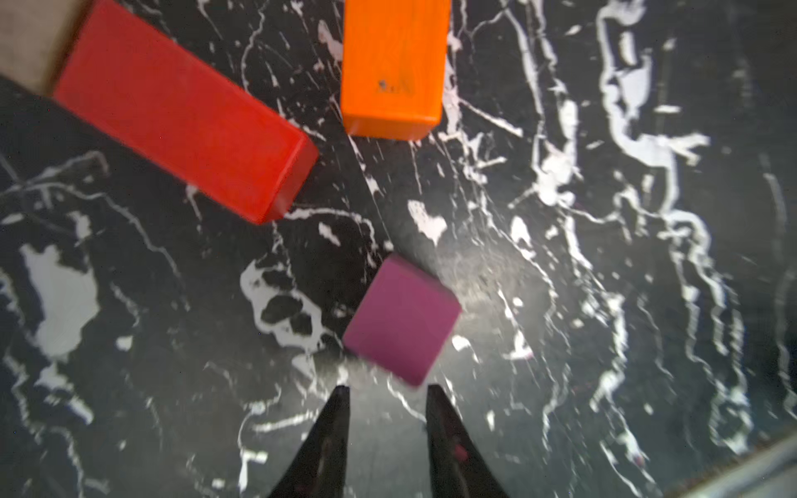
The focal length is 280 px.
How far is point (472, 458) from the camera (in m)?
0.066
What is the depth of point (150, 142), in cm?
7.1
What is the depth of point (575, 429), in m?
0.137
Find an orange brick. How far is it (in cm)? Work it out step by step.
Position in the image: (394, 33)
Edges: (343, 66), (444, 70)
Apparent span = sqrt((444 - 343)^2 + (70 - 66)^2) = 101 px
True span: about 2.7 cm
Distance = focal length * true span / apparent span = 280 * 2.7 / 101 = 7.5 cm
